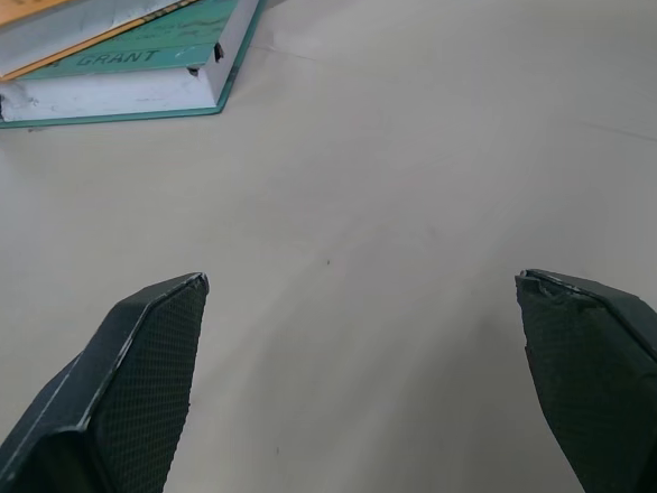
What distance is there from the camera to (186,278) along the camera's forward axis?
92 mm

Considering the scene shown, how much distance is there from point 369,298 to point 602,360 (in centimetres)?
9.3

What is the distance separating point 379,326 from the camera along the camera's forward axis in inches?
5.84

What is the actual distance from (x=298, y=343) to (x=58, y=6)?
0.265m

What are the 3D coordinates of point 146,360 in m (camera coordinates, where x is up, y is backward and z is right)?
(-0.018, -0.068, -0.028)

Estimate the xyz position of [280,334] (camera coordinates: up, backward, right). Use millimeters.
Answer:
(-30, -151, -16)

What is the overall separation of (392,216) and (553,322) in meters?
0.106

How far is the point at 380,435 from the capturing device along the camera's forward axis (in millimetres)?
120

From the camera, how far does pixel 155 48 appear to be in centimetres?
26.5

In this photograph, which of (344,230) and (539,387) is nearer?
(539,387)

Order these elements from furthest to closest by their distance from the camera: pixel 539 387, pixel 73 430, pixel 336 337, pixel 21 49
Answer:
1. pixel 21 49
2. pixel 336 337
3. pixel 539 387
4. pixel 73 430

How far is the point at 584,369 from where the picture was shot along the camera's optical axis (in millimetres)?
73

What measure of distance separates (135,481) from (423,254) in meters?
0.126

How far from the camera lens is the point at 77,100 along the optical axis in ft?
0.890

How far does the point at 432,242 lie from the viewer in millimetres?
171

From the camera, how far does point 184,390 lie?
0.084 meters

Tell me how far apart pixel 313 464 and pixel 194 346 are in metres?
0.051

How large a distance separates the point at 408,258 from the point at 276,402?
2.83 inches

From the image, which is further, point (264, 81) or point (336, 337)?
point (264, 81)

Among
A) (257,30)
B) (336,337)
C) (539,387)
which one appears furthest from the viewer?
(257,30)

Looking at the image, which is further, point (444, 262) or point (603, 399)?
point (444, 262)

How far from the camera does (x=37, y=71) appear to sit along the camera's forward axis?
26.9 centimetres

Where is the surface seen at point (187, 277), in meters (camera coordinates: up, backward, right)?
(-0.006, -0.093, -0.030)
